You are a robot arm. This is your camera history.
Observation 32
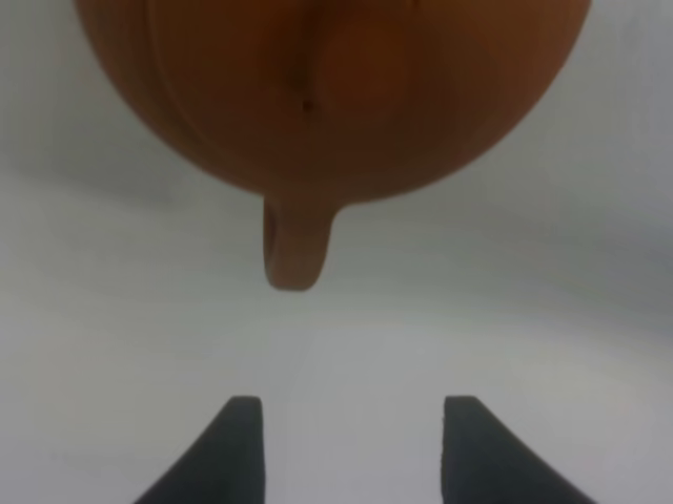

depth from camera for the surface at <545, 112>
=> About 18.5 cm
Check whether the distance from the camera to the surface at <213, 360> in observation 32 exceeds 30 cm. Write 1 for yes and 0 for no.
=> 0
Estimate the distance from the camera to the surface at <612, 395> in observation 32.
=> About 29.3 cm
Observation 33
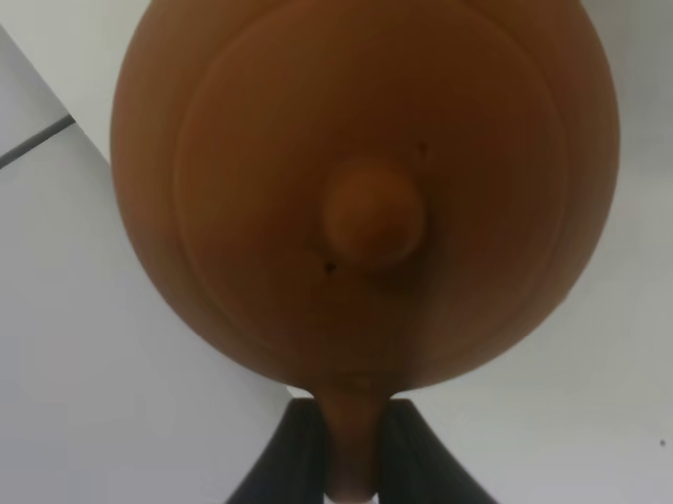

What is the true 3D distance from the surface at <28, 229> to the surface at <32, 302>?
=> About 3.8 cm
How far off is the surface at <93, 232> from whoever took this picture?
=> About 33.1 cm
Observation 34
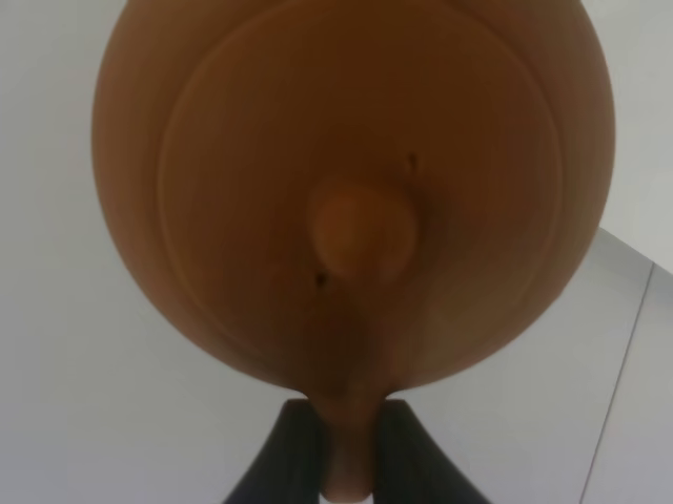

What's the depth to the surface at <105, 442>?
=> About 31.2 cm
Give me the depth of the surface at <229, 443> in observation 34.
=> About 32.7 cm
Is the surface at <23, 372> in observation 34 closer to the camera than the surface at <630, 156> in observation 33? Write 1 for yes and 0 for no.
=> 0
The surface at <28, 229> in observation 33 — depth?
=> About 32.1 cm
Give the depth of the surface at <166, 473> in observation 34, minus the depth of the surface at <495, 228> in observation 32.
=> 10.6 cm
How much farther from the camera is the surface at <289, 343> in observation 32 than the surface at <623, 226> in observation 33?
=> 3.9 cm
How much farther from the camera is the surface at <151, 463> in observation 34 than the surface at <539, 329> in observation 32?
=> 6.4 cm
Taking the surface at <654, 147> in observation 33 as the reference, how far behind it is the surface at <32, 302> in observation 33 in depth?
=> About 14.2 cm
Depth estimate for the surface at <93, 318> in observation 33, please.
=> About 33.9 cm
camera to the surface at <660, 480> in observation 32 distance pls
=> About 35.7 cm
